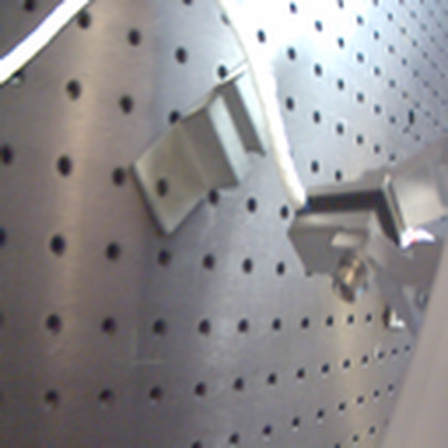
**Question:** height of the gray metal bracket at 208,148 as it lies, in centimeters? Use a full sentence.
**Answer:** As it sits, the gray metal bracket at 208,148 is 2.8 cm tall.

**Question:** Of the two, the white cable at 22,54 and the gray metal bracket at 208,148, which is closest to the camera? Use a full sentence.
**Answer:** Depth-wise, of the white cable at 22,54 and the gray metal bracket at 208,148, the nearer is the white cable.

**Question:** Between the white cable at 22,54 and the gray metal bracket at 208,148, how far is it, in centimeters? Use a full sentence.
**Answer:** distance from the gray metal bracket at 208,148 to the white cable at 22,54 is roughly 8.4 cm

